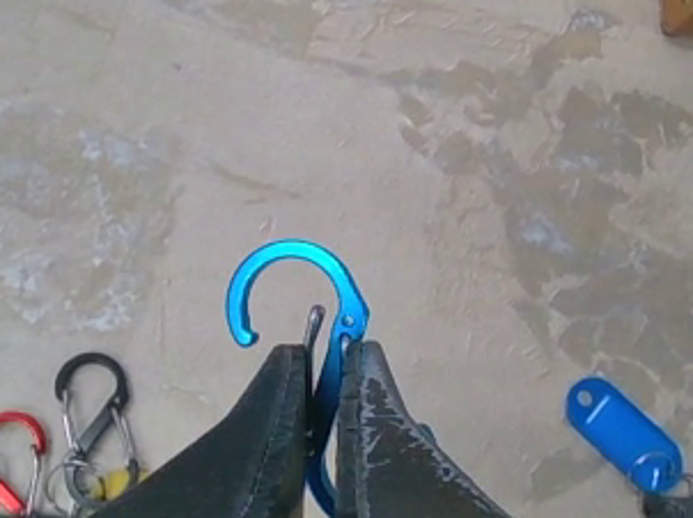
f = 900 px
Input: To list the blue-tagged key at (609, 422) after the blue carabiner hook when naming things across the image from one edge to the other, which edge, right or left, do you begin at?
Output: Left.
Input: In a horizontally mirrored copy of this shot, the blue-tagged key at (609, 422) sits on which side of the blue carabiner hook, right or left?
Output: Left.
